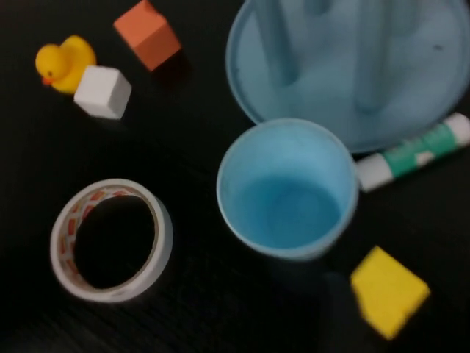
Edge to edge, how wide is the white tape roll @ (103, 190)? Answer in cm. 9.2 centimetres
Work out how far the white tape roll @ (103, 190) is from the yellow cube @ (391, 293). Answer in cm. 22.6 centimetres
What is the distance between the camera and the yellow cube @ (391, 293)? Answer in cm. 26.3 centimetres
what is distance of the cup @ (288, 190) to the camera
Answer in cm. 30.7 centimetres
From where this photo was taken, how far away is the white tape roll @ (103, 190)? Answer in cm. 35.8 centimetres
